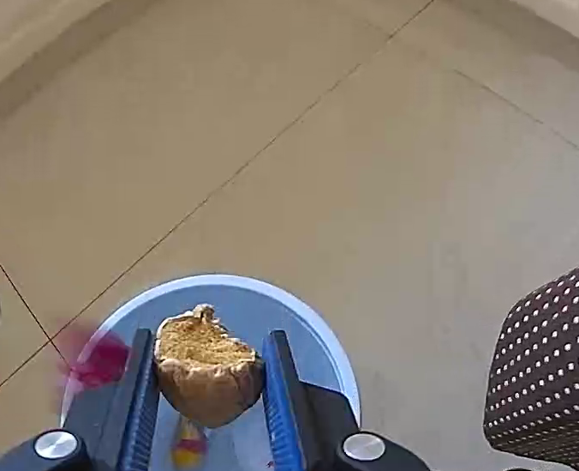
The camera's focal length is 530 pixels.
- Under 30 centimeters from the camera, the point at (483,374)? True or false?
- False
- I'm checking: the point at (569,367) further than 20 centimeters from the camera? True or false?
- True
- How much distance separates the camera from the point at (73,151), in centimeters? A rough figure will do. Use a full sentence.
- Looking through the camera, the point at (73,151) is about 88 centimeters away.
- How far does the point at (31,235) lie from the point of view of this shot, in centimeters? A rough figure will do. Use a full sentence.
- From the lens, the point at (31,235) is about 80 centimeters away.
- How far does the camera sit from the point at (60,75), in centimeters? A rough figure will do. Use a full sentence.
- The camera sees the point at (60,75) at a depth of 98 centimeters.
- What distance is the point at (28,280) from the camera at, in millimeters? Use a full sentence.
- The point at (28,280) has a depth from the camera of 763 millimeters.
